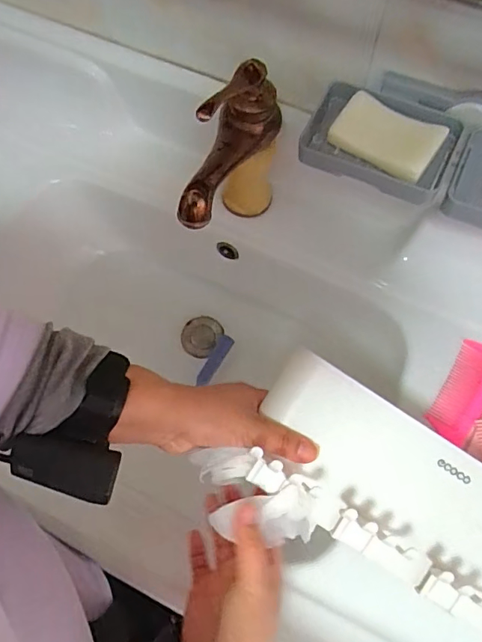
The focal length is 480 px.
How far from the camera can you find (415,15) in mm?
387

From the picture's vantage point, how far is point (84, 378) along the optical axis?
0.322 metres

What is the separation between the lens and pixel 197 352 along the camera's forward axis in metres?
0.665

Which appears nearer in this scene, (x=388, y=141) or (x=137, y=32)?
(x=388, y=141)

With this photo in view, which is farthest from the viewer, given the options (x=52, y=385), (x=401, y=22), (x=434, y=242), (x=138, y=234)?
(x=138, y=234)

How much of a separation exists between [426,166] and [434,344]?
0.211m

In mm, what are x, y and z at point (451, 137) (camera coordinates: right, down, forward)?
(184, -161, 420)

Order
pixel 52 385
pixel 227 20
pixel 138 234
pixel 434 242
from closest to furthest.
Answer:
pixel 52 385 → pixel 227 20 → pixel 434 242 → pixel 138 234

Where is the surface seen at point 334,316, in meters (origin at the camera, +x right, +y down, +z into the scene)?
(0.114, -0.006, 0.590)

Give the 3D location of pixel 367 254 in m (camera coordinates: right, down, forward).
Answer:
(0.148, -0.078, 0.562)

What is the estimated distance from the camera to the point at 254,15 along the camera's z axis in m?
0.448

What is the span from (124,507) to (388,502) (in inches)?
8.90

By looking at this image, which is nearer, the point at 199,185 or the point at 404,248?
the point at 199,185

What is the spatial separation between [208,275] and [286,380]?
0.298 m

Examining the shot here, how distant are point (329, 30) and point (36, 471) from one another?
42.8cm

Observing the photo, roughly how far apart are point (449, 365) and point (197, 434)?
30.4 cm

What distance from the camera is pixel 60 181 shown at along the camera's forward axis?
614 millimetres

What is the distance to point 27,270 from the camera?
66.0cm

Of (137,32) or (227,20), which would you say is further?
(137,32)

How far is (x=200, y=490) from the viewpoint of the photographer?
42.5 cm

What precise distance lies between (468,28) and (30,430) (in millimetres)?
445

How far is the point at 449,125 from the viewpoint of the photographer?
0.416m

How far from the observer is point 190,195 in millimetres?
415
